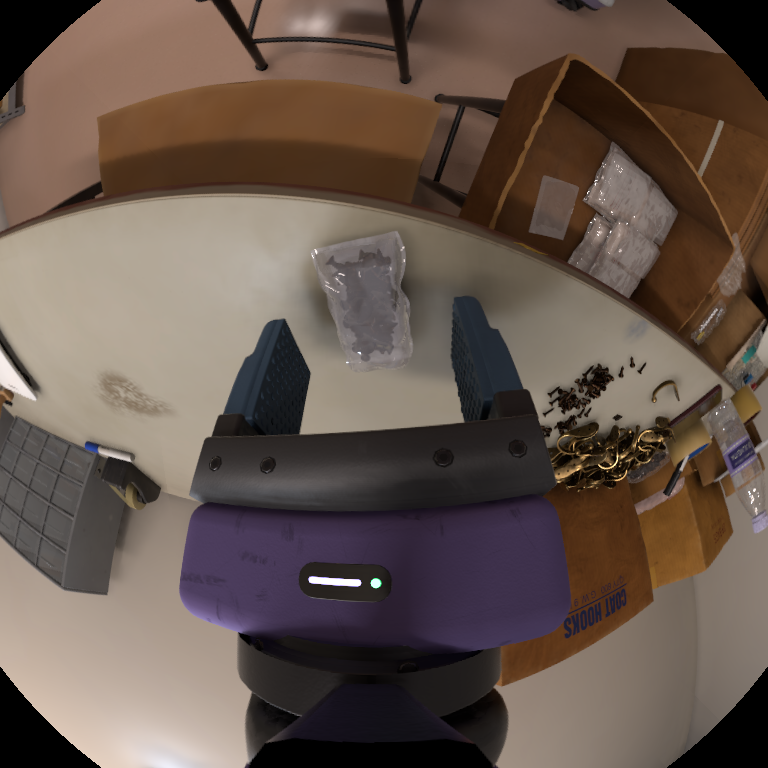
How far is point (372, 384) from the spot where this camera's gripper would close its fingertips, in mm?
71

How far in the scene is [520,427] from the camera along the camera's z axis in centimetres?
6.4

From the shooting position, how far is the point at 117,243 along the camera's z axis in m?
0.098

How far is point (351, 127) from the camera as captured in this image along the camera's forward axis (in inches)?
9.20

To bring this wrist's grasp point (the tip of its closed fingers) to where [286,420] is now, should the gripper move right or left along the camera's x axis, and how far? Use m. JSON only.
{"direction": "left", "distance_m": 0.035}

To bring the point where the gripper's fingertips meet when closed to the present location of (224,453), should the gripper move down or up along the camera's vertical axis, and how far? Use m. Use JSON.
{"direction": "down", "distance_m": 0.040}

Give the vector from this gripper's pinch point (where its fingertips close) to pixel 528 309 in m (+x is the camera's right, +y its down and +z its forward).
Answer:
(0.087, -0.022, 0.016)

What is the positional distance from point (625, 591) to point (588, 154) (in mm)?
632

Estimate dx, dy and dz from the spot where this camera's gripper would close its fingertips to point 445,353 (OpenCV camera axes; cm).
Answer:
(4.3, 0.2, 4.5)

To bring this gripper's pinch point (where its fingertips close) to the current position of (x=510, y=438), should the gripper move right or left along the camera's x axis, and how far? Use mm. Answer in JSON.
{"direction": "right", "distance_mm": 35}

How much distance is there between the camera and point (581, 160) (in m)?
0.221

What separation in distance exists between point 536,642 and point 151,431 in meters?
0.529

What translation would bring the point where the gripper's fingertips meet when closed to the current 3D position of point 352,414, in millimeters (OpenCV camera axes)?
(-20, 45, 97)

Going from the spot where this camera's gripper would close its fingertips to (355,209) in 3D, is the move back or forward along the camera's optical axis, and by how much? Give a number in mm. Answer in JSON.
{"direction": "back", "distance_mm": 24}

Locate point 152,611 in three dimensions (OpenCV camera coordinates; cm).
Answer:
(-51.8, 50.9, 34.3)

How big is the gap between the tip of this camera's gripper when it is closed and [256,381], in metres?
0.056

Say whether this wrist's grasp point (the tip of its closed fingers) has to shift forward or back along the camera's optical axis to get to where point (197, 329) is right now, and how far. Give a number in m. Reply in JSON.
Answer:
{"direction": "forward", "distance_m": 0.023}

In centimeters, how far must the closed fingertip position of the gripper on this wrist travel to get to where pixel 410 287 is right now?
3.4

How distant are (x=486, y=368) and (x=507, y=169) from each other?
19.6 centimetres

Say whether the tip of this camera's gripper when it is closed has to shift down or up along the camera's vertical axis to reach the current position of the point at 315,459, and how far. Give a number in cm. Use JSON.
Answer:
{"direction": "down", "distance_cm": 3.9}
